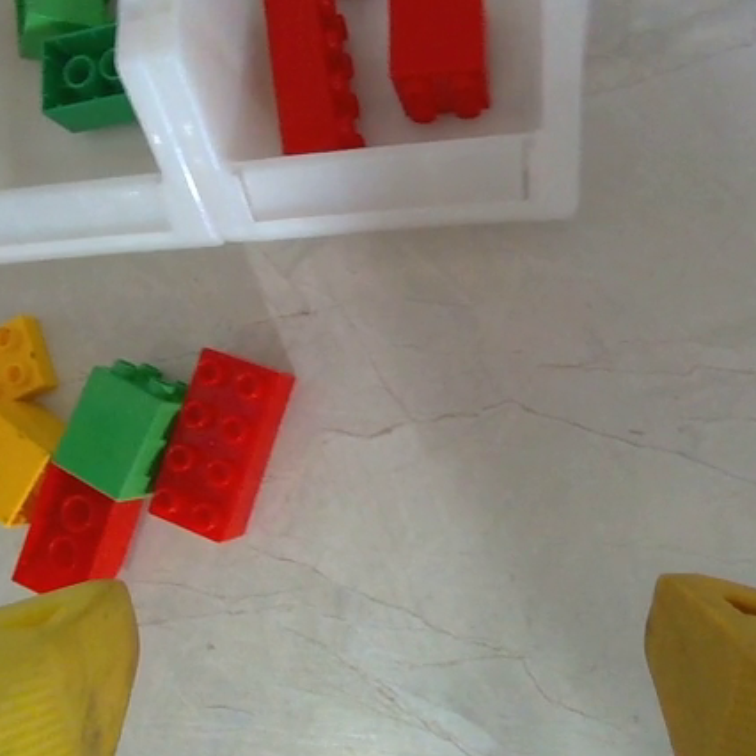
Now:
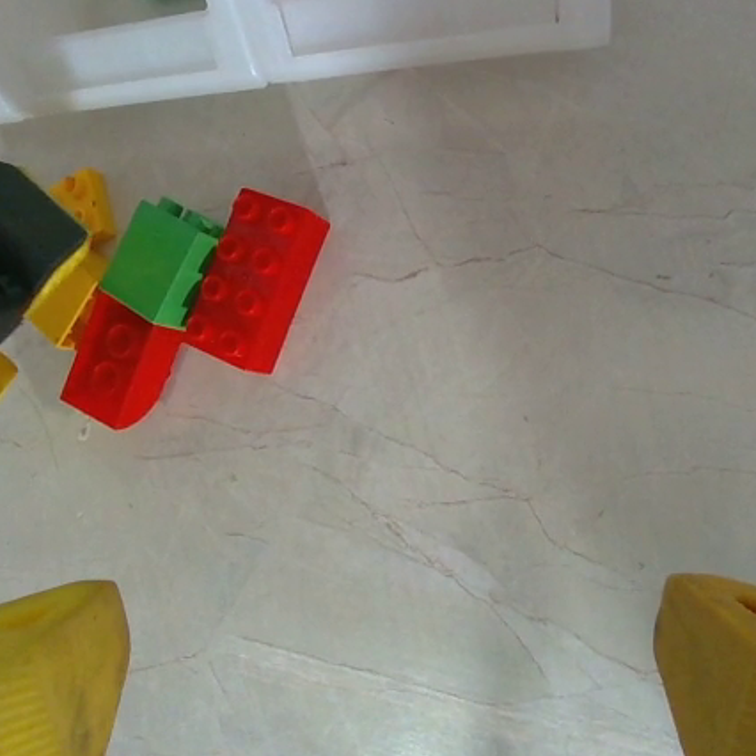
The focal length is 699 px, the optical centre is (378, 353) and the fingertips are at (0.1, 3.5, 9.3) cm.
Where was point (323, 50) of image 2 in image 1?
[287, 216]
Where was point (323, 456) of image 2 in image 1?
[306, 620]
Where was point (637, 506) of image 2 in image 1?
[628, 659]
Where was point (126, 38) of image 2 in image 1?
[69, 197]
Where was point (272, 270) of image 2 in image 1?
[243, 439]
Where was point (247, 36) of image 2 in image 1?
[204, 202]
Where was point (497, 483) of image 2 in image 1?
[488, 642]
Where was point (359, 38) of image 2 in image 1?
[324, 206]
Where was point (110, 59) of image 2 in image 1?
[50, 217]
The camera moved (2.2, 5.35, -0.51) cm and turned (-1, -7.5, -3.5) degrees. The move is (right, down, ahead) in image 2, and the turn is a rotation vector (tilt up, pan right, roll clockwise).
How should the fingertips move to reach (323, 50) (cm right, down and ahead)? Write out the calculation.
Match in image 1: (287, 216)
Lens distortion: small
Corrected for the turn = (287, 216) rotated by (1, 7.5, 3.5) degrees = (388, 202)
Shift in y = 202 - 50 = 152 px
Pixels from centre = 202 - 353 = -151 px
Depth = (focal length * move down - pixels from centre * move ahead) / shift = (699 * 5.35 - (-151) * (-0.51)) / 152 = (3739.65 - 77.01) / 152 = 3662.64 / 152 = 24.1 cm
Right of the camera = (x - centre x) * depth / focal length = (323 - 378) * 24.1 / 699 = -1.9 cm
Down from the camera = (y - centre y) * depth / focal length = (50 - 353) * 24.1 / 699 = -10.4 cm
From the fingertips = (right, down, depth) - fingertips = (-1.9, -10.4, 24.1) - (0.1, 3.5, 9.3) = (-2.0, -13.9, 14.8) cm
Between the fingers? no
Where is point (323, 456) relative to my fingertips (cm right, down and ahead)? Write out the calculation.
Match in image 1: (306, 620)
Lens distortion: small
Corrected for the turn = (306, 620) rotated by (1, 7.5, 3.5) degrees = (382, 602)
Shift in y = 602 - 456 = 146 px
Pixels from centre = 602 - 353 = 249 px
Depth = (focal length * move down - pixels from centre * move ahead) / shift = (699 * 5.35 - 249 * (-0.51)) / 146 = (3739.65 - (-126.99)) / 146 = 3866.64 / 146 = 26.5 cm
Right of the camera = (x - centre x) * depth / focal length = (323 - 378) * 26.5 / 699 = -2.1 cm
Down from the camera = (y - centre y) * depth / focal length = (456 - 353) * 26.5 / 699 = 3.9 cm
From the fingertips = (right, down, depth) - fingertips = (-2.1, 3.9, 26.5) - (0.1, 3.5, 9.3) = (-2.2, 0.4, 17.2) cm
Between the fingers? no
